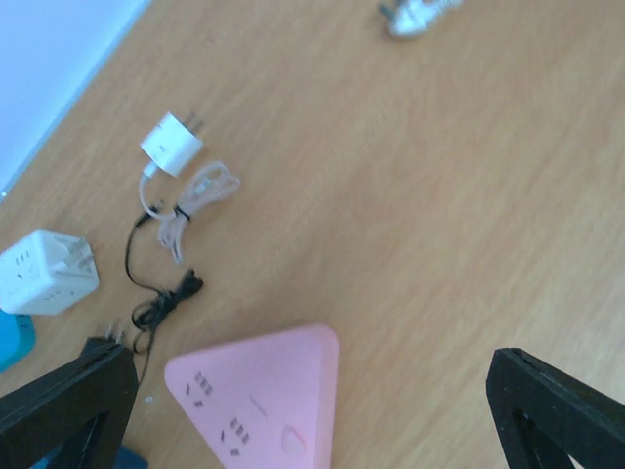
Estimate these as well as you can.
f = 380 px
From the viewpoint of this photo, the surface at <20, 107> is 0.428 metres away.
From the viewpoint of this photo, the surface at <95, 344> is 0.322 metres away.
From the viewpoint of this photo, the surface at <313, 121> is 0.331 metres away.
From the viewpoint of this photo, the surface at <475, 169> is 0.279 metres away.
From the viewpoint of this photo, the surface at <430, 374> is 0.258 metres away.
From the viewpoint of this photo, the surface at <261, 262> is 0.317 metres away.
